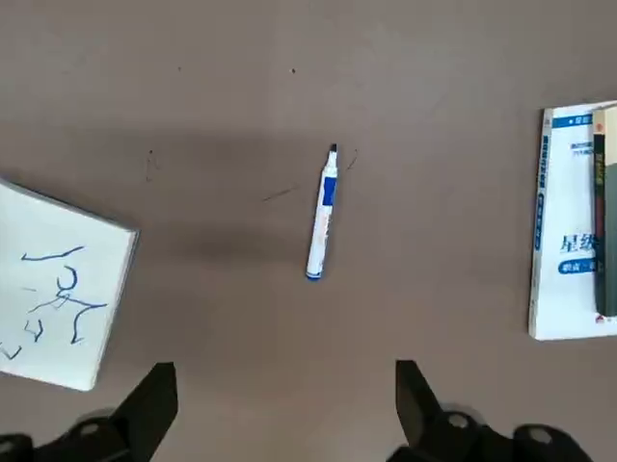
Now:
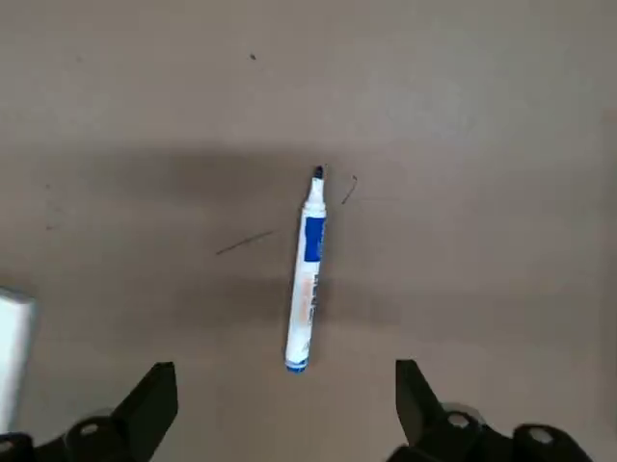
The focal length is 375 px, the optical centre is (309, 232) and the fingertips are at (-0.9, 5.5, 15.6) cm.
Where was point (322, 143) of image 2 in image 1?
[336, 128]
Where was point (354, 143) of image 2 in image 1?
[356, 129]
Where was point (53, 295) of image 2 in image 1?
[152, 229]
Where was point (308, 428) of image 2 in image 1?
[320, 321]
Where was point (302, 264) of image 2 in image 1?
[321, 207]
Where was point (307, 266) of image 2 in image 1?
[324, 208]
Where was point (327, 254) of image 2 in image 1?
[337, 203]
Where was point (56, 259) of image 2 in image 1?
[154, 202]
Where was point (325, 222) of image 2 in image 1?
[336, 181]
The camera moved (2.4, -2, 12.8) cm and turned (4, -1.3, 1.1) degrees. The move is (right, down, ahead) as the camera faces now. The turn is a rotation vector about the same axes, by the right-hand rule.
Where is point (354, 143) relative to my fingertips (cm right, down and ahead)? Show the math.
In image 1: (356, 129)
Lens distortion: small, but there's too little parallax to triangulate reliably
Depth: about 22.7 cm
Right of the camera = (x - centre x) * depth / focal length = (354 - 309) * 22.7 / 375 = 2.7 cm
Down from the camera = (y - centre y) * depth / focal length = (143 - 232) * 22.7 / 375 = -5.4 cm
From the fingertips = (right, down, depth) - fingertips = (2.7, -5.4, 22.7) - (-0.9, 5.5, 15.6) = (3.6, -10.9, 7.1) cm
Is that point where the fingertips would close? no
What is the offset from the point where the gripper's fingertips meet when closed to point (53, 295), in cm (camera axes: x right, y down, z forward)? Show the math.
In image 1: (152, 229)
Lens distortion: small
Corrected for the turn = (152, 229) rotated by (-4, 1.3, -1.1) degrees = (162, 258)
Parallax in x = 162 - 53 = 109 px
Pixels from centre = 162 - 309 = -147 px
Depth = (focal length * move right - pixels from centre * move ahead) / parallax = (375 * 2.4 - (-147) * 12.8) / 109 = (900 - (-1881.6)) / 109 = 2781.6 / 109 = 25.5 cm
Right of the camera: about -17.7 cm
Down from the camera: about 4.4 cm
From the fingertips = (right, down, depth) - fingertips = (-17.7, 4.4, 25.5) - (-0.9, 5.5, 15.6) = (-16.8, -1.1, 9.9) cm
Is that point where the fingertips would close? no
